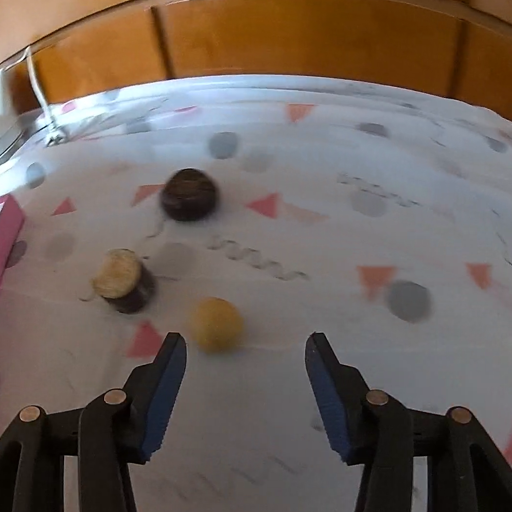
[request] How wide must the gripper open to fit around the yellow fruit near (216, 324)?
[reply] 27 millimeters
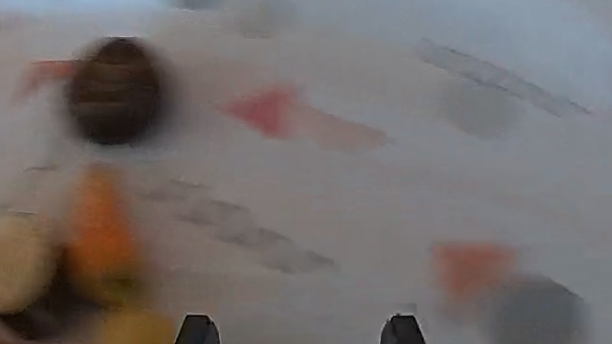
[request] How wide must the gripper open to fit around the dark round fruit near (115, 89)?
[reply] 40 millimeters
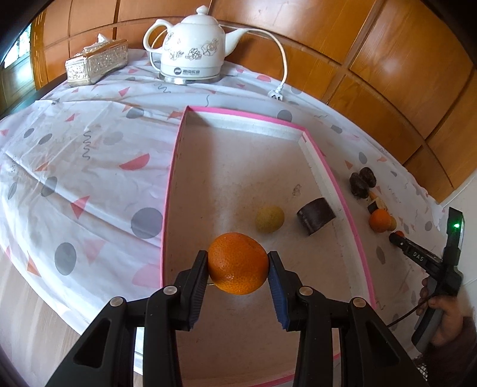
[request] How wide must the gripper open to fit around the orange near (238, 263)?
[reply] 37 millimeters
